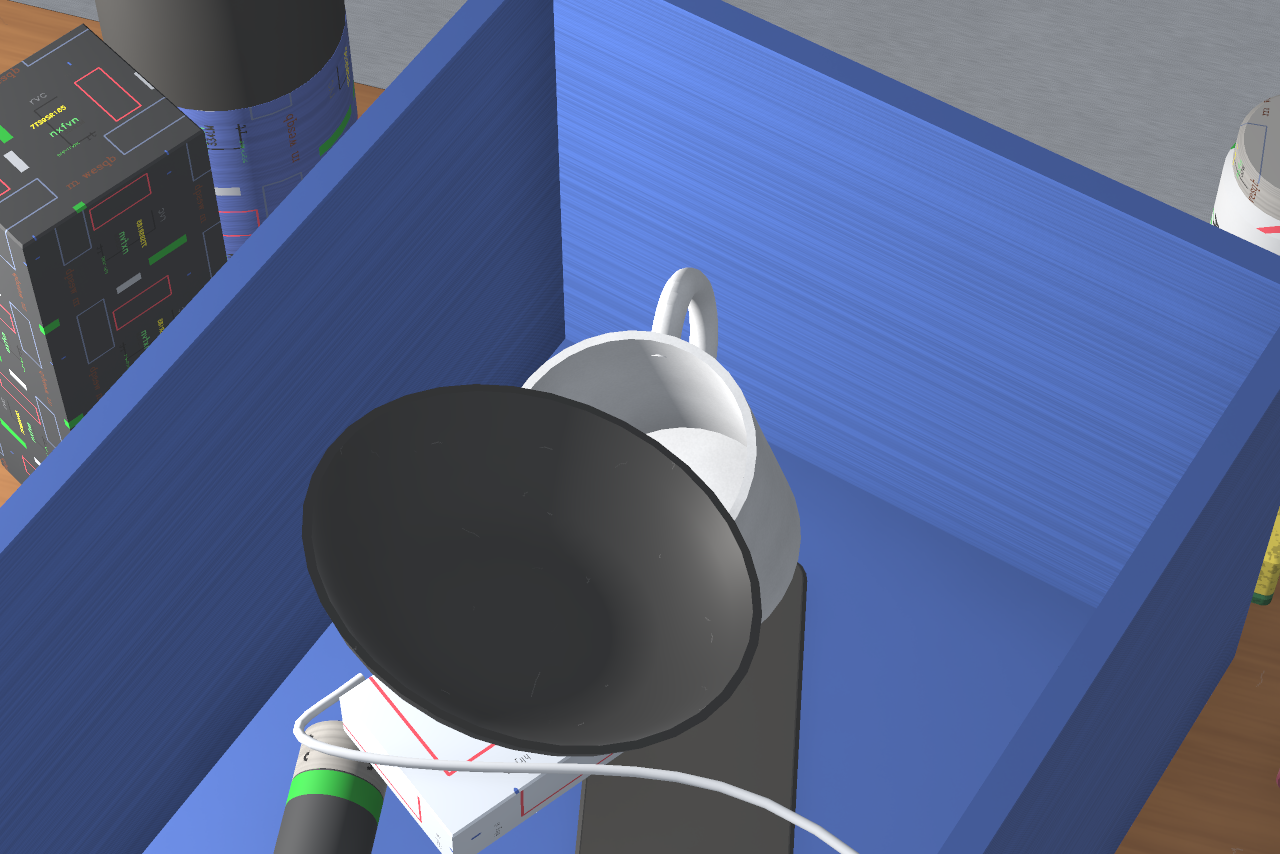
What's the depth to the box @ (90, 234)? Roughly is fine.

It's 1.01 m away.

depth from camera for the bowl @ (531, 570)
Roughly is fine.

About 0.95 m.

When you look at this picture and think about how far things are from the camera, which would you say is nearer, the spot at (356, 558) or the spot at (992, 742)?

That would be the spot at (356, 558).

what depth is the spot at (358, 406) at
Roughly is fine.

The depth is 1.06 m.

